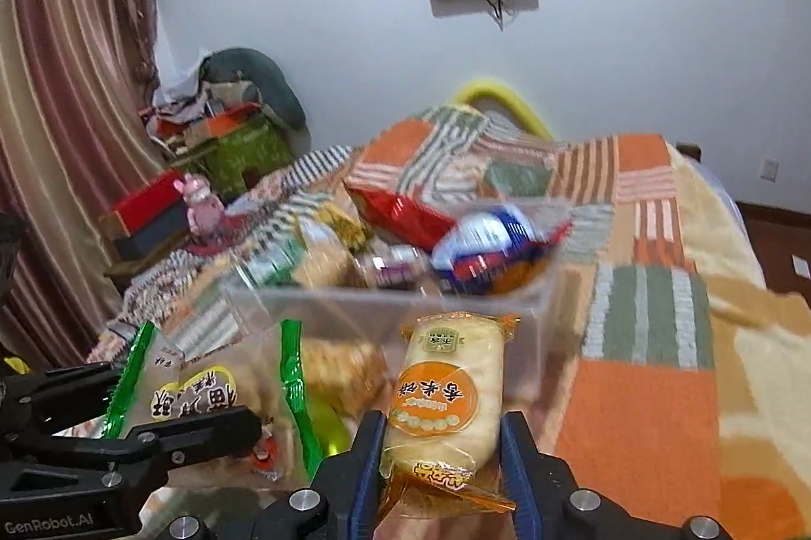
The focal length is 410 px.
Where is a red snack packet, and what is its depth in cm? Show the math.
Location: (416, 224)
Edges: (386, 231), (404, 195)
Apparent size = √((404 - 386)² + (231 - 195)²) = 40 px
True size ≈ 3.3 cm
Distance from the camera = focal length × true size / apparent size = 410 × 3.3 / 40 = 33.8 cm
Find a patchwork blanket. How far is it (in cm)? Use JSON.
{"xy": [693, 390], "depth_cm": 22.3}
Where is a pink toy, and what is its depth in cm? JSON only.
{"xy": [206, 216], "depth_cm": 104.4}
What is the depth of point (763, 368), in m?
0.222
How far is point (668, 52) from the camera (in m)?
1.078
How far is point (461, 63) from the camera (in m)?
1.365
